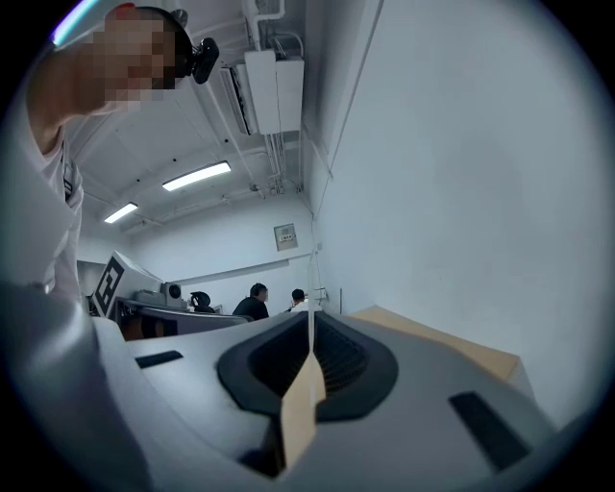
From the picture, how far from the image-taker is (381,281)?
0.952m

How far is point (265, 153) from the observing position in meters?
2.099

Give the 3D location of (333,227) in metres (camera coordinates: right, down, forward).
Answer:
(0.292, -0.214, 1.807)

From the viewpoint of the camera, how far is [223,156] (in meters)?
1.923

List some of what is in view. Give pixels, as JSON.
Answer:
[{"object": "card", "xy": [311, 289]}]

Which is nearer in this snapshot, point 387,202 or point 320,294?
point 387,202

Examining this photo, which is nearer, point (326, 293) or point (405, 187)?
point (405, 187)

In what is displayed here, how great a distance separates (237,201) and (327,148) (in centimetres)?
246.2

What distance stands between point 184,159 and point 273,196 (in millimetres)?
1911

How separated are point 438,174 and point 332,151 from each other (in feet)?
3.646

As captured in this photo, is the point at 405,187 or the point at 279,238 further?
the point at 279,238

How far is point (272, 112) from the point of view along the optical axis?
122.2 cm

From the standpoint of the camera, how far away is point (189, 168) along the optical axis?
1.930m

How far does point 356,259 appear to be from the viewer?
4.437 feet

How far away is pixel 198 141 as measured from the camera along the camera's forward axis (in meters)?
1.655

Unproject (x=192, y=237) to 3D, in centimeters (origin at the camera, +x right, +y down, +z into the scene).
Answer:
(-278.8, -15.1, 288.1)

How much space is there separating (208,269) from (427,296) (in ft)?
12.015

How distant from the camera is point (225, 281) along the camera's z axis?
2891 millimetres
